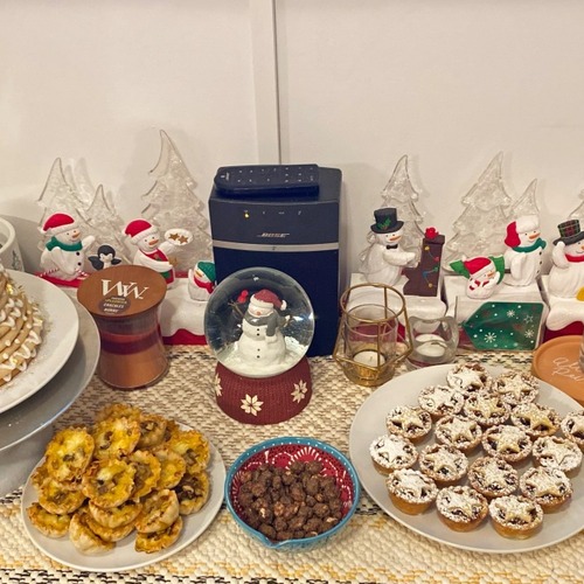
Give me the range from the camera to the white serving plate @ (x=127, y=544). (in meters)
The camera is 1.003 meters from the white serving plate @ (x=127, y=544).

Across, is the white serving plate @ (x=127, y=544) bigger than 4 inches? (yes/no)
yes

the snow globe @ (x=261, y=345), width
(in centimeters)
About 9.7 centimeters across.

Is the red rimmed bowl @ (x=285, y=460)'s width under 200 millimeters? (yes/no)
yes

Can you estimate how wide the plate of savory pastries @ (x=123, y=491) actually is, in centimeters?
Just about 17.6 centimeters.

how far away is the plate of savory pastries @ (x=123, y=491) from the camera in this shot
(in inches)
Depth: 38.7 inches.

